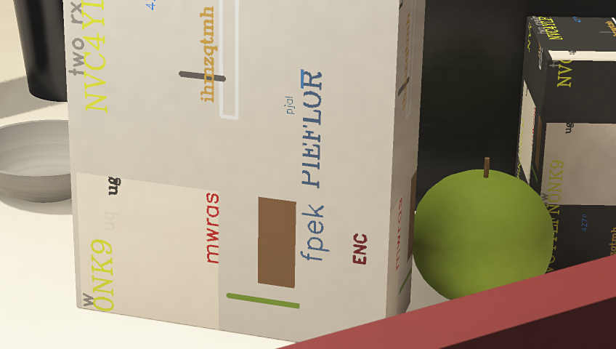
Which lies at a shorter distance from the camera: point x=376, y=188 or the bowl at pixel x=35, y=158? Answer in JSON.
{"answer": "point x=376, y=188"}
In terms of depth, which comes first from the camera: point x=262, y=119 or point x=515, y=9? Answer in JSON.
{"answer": "point x=262, y=119"}
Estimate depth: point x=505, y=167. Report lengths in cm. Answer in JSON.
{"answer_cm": 87}
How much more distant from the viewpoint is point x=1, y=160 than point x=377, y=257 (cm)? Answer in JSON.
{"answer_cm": 21}
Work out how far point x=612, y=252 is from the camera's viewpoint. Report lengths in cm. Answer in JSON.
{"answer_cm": 80}
